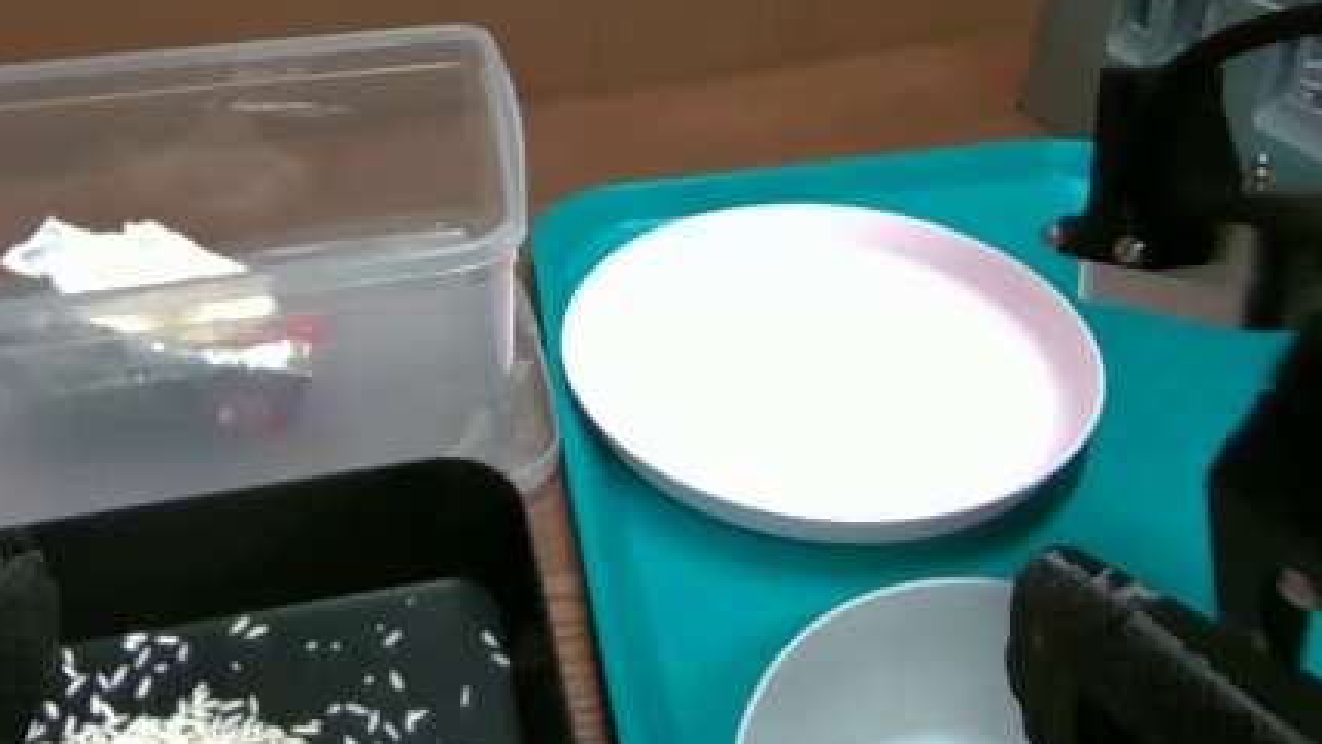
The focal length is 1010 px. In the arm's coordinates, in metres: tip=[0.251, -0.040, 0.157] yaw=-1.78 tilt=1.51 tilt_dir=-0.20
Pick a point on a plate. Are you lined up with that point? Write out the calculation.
Plate: at (832, 368)
Where the gripper would land if lowered vertically: below the image
Error right in the image ≈ 0.100 m
Error up in the image ≈ 0.233 m
Image right, in the arm's axes = (cos(yaw), sin(yaw)) = (cos(-1.78), sin(-1.78)) = (-0.208, -0.978)
Image up, in the arm's axes = (-sin(yaw), cos(yaw)) = (0.978, -0.208)
Move = error right × image right + error up × image up = 0.100 × (-0.208, -0.978) + 0.233 × (0.978, -0.208) = (0.207, -0.146) m
Goal = tip + move = (0.251, -0.040) + (0.207, -0.146) = (0.458, -0.186) m
Distance to move = √(0.207² + (-0.146)²) = 0.253 m
Lined up (within 0.02 m)? 0.253 ≥ 0.02, so no
